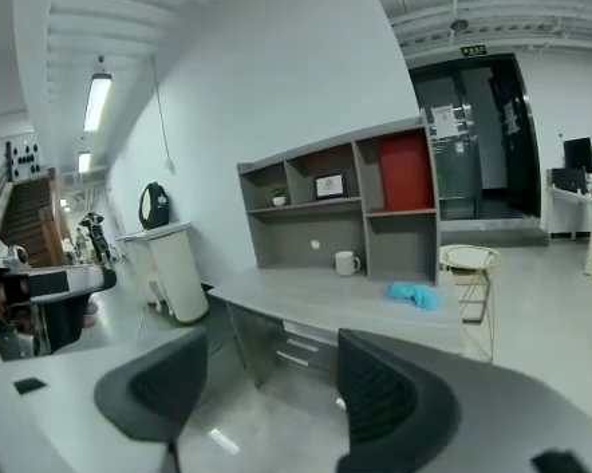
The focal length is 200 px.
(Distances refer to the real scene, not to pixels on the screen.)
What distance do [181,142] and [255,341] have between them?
1.652 metres

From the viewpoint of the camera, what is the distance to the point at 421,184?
2.279ft

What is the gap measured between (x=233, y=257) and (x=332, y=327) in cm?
109.8

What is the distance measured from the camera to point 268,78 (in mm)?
902

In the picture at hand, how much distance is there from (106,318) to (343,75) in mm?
2768

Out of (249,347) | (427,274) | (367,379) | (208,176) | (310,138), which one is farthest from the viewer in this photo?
(208,176)

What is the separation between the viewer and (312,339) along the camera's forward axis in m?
1.110

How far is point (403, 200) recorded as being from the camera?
29.39 inches

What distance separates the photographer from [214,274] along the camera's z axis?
173.4cm

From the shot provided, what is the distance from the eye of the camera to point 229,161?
1228 mm

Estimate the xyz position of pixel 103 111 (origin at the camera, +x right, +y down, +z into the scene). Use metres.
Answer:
(-2.778, -1.854, 1.882)

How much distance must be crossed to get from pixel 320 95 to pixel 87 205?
6.625 m

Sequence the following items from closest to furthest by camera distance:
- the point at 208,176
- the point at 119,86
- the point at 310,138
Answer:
the point at 310,138, the point at 208,176, the point at 119,86

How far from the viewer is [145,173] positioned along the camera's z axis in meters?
2.040

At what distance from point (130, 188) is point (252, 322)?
10.037ft

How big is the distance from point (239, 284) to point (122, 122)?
130.97 inches

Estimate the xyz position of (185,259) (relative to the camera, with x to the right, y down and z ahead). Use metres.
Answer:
(-0.842, 0.180, 1.399)

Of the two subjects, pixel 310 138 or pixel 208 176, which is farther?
pixel 208 176

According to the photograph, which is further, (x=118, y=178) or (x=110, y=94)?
(x=118, y=178)

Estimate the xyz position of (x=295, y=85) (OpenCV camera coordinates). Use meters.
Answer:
(0.013, -0.741, 0.849)

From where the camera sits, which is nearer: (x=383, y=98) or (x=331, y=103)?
(x=383, y=98)

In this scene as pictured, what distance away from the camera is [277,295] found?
32.49 inches

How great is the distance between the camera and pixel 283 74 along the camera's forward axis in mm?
858
